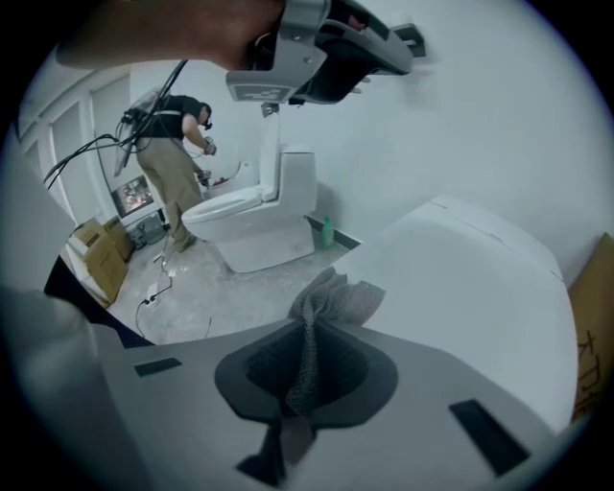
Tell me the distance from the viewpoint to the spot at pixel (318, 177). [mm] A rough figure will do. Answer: 983 mm
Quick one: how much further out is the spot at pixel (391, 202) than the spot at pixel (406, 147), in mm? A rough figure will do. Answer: 167 mm
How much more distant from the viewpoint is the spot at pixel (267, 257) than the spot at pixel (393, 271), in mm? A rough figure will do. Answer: 729 mm
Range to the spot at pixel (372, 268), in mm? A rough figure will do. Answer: 170 mm
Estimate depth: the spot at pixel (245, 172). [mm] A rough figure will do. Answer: 1367 mm
